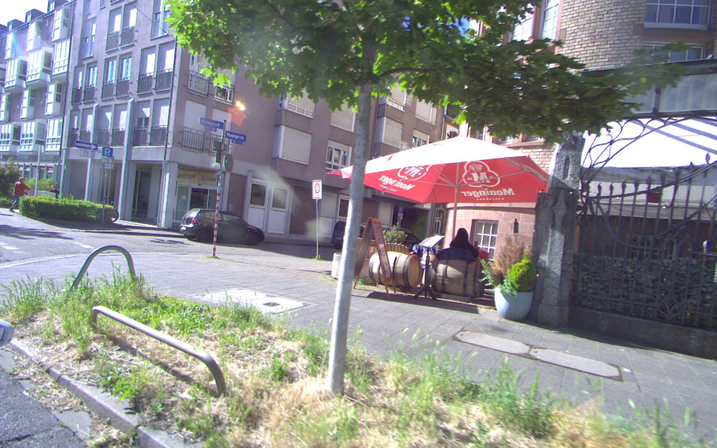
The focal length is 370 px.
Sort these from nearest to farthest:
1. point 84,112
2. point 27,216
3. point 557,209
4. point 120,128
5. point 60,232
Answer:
1. point 557,209
2. point 60,232
3. point 27,216
4. point 120,128
5. point 84,112

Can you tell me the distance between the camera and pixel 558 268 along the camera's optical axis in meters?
5.27

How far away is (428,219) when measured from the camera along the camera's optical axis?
33394 mm

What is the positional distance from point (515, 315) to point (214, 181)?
62.3 ft

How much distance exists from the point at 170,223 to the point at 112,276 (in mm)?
13210

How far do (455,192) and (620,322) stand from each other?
525 centimetres

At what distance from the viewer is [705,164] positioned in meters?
4.97

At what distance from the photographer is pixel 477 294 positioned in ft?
21.6

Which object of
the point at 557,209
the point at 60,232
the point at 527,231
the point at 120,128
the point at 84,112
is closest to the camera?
the point at 557,209

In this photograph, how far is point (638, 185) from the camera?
17.1 feet

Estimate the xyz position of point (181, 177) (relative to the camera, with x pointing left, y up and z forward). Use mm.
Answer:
(10225, 3132, 21131)

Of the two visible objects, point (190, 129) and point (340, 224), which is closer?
point (190, 129)

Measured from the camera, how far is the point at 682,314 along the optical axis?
15.9 feet

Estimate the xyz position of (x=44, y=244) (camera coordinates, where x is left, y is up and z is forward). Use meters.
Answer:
(8.38, -0.28, 9.80)

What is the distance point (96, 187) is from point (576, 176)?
2627 centimetres

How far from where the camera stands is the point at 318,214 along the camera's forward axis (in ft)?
82.3

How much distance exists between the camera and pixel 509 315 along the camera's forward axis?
539 cm

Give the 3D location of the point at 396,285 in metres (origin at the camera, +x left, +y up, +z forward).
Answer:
(-0.72, -0.96, 7.17)

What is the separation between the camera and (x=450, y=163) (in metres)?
5.98

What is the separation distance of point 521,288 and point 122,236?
51.8 ft

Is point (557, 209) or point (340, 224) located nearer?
point (557, 209)

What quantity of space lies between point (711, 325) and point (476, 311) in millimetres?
2867

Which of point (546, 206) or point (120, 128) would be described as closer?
point (546, 206)
